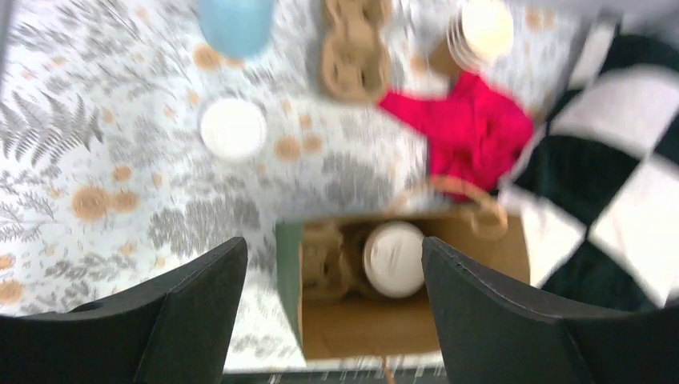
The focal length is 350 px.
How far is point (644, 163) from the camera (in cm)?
48.8
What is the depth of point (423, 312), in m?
0.408
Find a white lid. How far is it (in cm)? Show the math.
Position in the image: (232, 119)
Edge pixels: (200, 129), (266, 129)
Size in pixels = 266 − 200 = 66 px
Real size ≈ 9.2 cm
Depth = focal length × real size ÷ size in pixels = 350 × 9.2 ÷ 66 = 48.8 cm
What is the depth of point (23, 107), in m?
0.452
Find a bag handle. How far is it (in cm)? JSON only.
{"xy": [444, 184], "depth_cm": 58.0}
